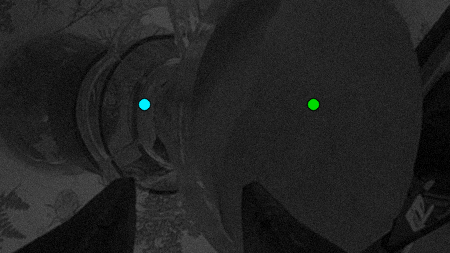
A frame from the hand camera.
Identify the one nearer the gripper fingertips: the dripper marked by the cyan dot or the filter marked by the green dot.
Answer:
filter
